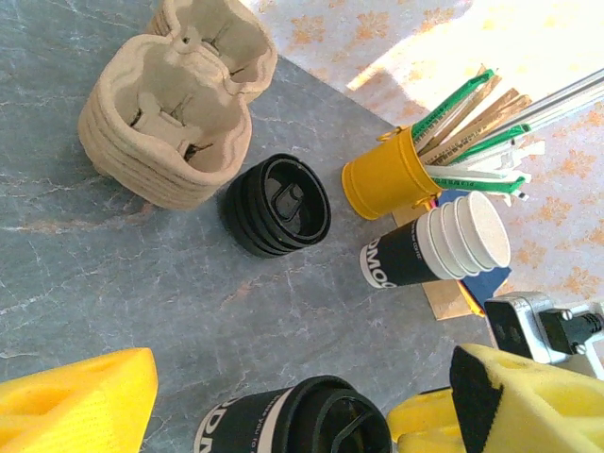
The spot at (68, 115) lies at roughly 29.0 centimetres from the camera.
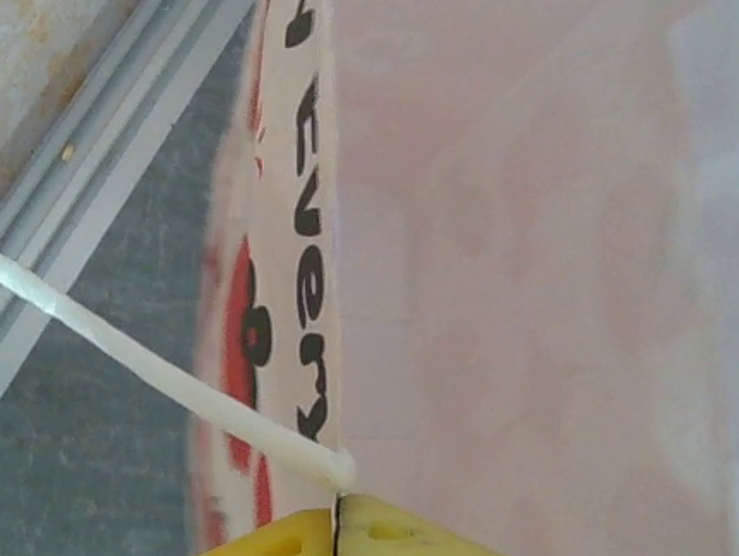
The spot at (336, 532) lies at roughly 7.8 centimetres from the camera.
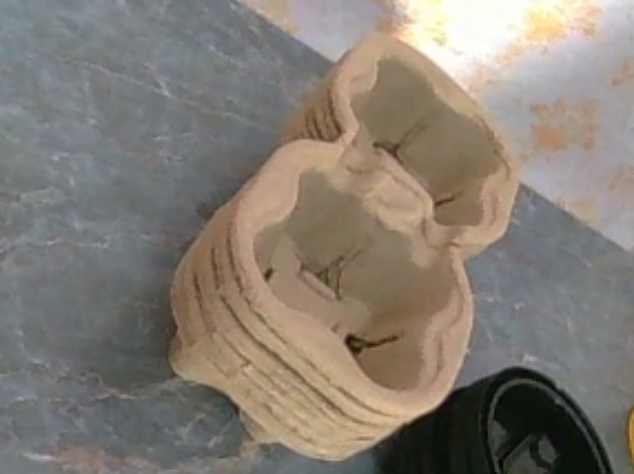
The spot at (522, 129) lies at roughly 63.3 centimetres from the camera.
